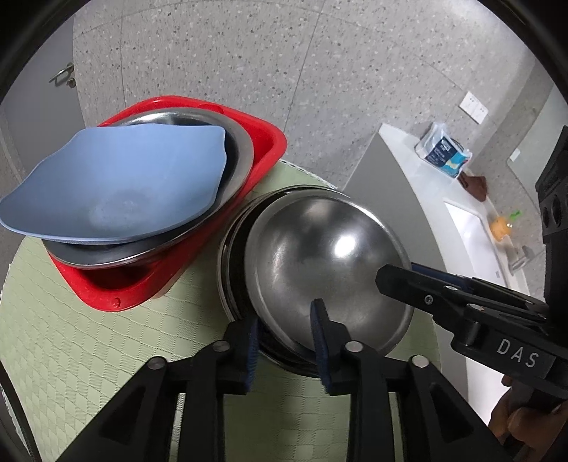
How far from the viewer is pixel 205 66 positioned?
0.502 metres

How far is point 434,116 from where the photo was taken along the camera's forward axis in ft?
2.110

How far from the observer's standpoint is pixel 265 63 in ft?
1.705

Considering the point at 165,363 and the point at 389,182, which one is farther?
the point at 389,182

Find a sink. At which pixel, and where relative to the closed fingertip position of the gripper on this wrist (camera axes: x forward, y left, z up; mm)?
[472,235], offset (483, -718, 75)

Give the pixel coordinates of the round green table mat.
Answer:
(89, 338)

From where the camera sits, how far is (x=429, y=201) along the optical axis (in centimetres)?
55.8

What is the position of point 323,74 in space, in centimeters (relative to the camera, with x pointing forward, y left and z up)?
(55.8, -13.2, 55.3)

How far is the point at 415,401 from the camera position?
0.048m

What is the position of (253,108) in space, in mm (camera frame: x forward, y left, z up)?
(663, 100, 475)

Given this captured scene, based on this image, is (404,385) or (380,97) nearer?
(404,385)

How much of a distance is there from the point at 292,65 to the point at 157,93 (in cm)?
47.0

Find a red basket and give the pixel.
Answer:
(142, 281)

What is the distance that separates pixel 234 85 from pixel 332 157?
1.616ft

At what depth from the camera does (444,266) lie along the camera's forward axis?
42.9cm

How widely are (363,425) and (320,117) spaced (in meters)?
0.846

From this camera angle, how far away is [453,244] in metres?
0.479

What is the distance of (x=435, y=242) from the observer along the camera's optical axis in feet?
1.534

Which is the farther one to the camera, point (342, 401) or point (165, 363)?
point (342, 401)

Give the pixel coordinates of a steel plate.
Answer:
(245,160)

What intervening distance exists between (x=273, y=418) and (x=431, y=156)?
0.960 metres

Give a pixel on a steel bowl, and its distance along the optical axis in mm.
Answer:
[320, 259], 171 mm

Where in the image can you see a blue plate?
[114, 185]
